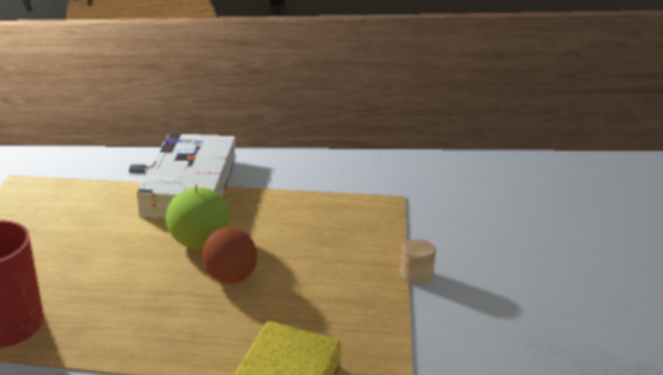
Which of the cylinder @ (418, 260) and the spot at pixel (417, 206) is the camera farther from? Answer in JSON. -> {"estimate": "spot at pixel (417, 206)"}
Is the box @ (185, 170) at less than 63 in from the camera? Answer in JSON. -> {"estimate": true}
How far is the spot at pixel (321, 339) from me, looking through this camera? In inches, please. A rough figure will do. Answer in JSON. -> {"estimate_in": 29}
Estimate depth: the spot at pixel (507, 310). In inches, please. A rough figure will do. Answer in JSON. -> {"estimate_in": 33}
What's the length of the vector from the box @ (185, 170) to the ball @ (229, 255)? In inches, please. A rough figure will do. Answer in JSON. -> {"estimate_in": 8}
